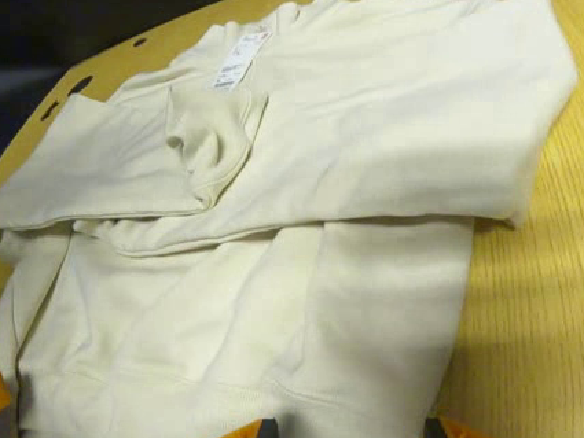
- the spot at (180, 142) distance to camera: 296 mm.
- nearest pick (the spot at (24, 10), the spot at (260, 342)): The spot at (260, 342).
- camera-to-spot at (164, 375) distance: 227 mm.
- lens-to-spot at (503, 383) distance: 153 mm.
